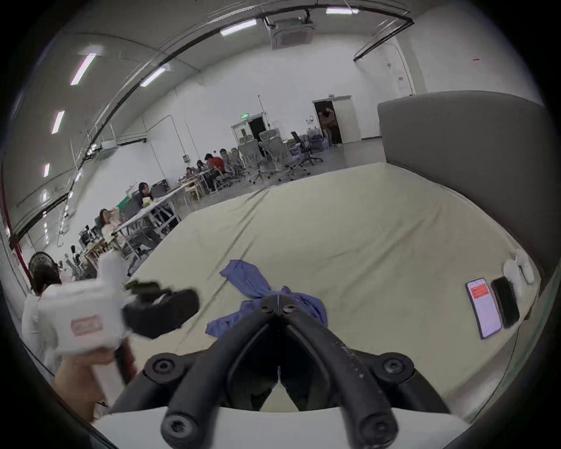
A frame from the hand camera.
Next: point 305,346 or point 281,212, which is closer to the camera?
Point 305,346
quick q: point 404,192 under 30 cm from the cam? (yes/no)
No
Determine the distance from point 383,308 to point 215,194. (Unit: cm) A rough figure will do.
About 509 cm
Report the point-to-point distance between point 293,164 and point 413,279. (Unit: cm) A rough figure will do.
About 331 cm
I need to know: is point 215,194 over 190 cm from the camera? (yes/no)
Yes
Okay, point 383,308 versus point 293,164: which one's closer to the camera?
Point 383,308
